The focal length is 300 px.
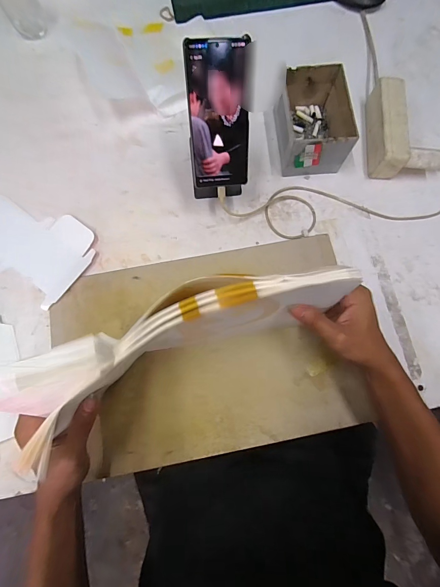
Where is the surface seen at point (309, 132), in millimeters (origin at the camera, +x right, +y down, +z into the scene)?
(160, -287, 542)

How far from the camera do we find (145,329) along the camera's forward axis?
282 millimetres

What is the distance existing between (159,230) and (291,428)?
362 millimetres

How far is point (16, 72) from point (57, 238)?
0.363 metres

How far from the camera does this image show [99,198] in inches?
20.27

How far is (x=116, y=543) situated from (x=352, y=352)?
1.197 meters

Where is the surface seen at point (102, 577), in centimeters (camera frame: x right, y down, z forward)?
(-38.8, 93.7, 100.3)

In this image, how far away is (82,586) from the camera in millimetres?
348

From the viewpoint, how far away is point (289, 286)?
288 mm

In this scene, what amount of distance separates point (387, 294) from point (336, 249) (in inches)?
4.10

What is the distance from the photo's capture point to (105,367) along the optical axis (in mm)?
260

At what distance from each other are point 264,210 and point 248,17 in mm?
423

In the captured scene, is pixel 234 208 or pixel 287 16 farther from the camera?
pixel 287 16

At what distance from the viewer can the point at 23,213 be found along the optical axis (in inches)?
19.79

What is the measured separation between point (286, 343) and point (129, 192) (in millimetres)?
361

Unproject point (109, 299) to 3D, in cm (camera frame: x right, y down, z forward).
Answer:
(-17.3, 0.9, 47.4)

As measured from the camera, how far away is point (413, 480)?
34.9 centimetres

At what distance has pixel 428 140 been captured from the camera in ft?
1.814

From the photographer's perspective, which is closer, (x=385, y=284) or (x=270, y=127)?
(x=385, y=284)

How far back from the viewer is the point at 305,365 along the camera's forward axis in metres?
0.448

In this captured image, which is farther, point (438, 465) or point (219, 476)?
point (219, 476)

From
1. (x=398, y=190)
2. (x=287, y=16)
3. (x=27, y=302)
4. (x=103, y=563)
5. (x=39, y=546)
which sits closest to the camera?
(x=39, y=546)

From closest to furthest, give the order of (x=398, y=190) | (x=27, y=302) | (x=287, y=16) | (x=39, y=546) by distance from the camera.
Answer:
(x=39, y=546) → (x=27, y=302) → (x=398, y=190) → (x=287, y=16)
